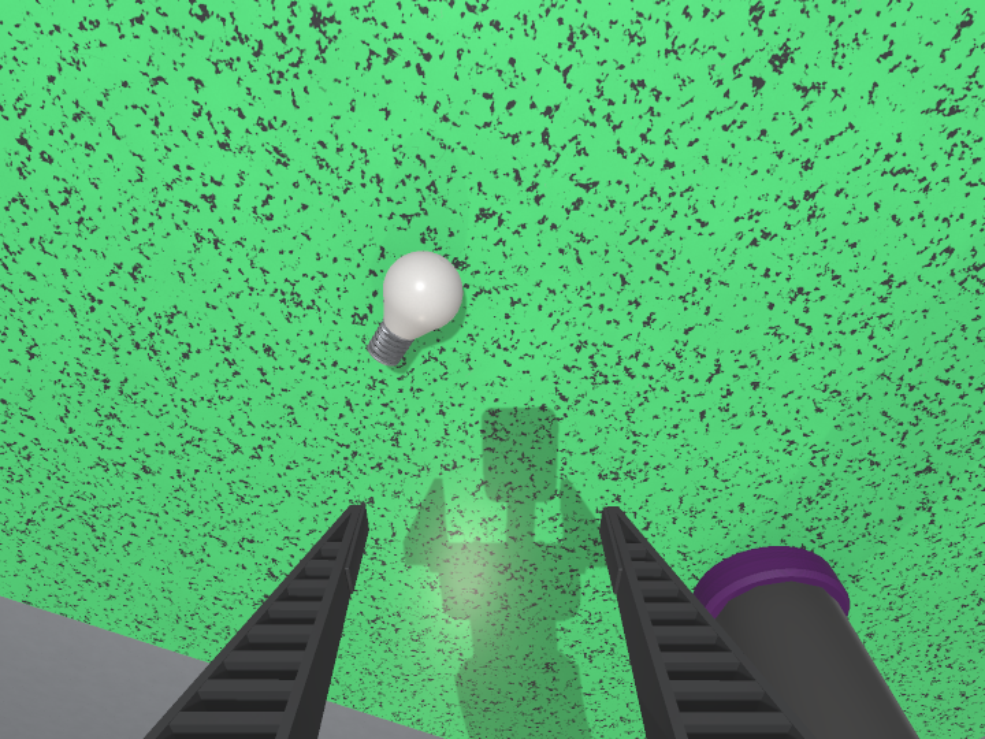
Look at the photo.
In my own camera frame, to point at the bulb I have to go up.
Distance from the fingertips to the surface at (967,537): 343 millimetres.
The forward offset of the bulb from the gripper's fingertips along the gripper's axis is 98 millimetres.
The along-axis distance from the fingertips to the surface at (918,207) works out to 126 millimetres.
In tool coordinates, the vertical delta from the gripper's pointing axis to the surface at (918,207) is 50 millimetres up.
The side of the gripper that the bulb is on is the left.
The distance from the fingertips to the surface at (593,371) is 144 millimetres.
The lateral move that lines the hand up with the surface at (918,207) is 182 millimetres to the right.
